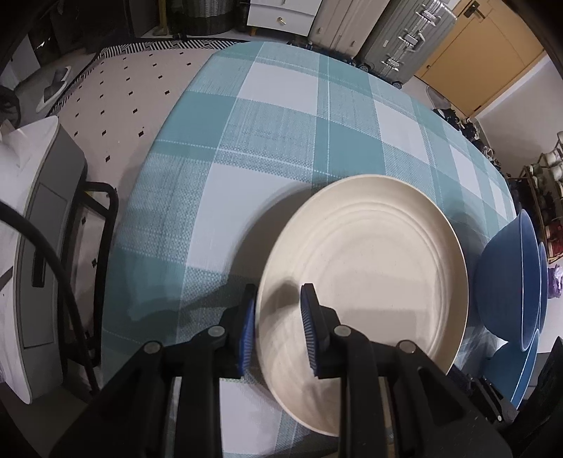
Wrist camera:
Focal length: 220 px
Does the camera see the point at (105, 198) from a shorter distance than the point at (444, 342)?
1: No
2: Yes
1
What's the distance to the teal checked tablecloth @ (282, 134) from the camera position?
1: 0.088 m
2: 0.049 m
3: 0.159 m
3
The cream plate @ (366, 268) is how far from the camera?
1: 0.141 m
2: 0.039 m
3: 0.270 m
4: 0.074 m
1
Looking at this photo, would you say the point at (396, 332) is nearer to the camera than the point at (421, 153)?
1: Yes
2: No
1
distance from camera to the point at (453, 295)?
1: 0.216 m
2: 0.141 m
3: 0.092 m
2
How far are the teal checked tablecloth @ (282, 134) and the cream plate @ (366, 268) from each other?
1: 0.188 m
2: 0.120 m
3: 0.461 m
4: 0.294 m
2
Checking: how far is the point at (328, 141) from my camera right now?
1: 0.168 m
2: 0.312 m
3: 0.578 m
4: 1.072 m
1
